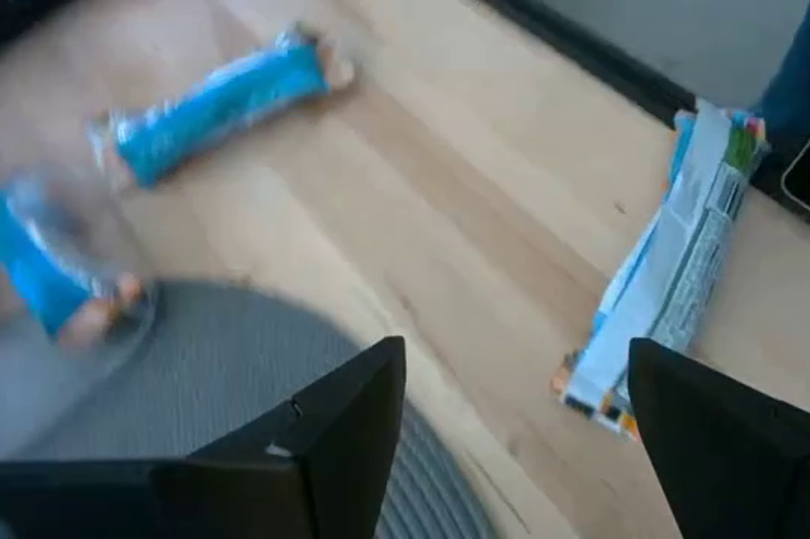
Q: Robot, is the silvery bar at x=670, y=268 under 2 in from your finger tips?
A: nope
